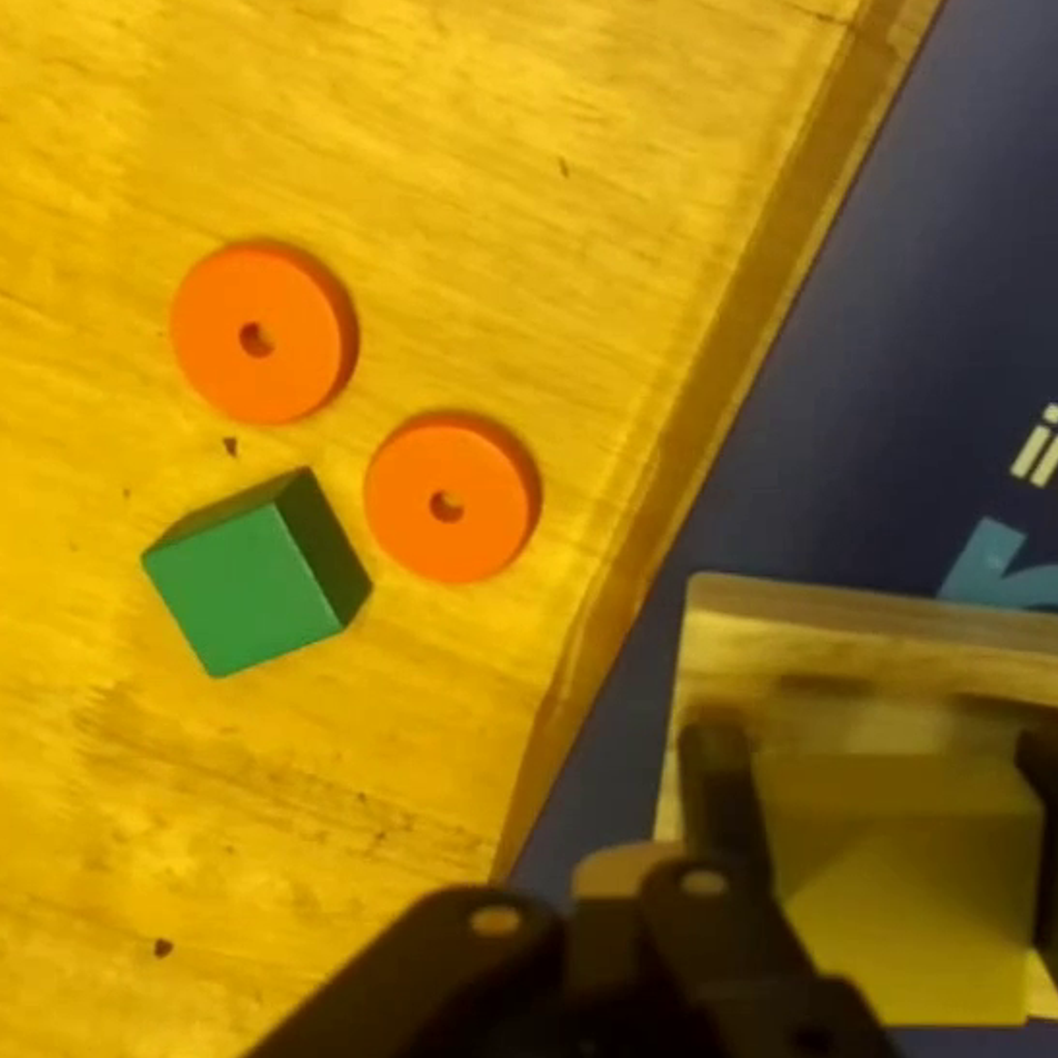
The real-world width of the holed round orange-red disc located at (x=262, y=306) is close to 4 centimetres.
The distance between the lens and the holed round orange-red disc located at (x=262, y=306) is 29 centimetres.
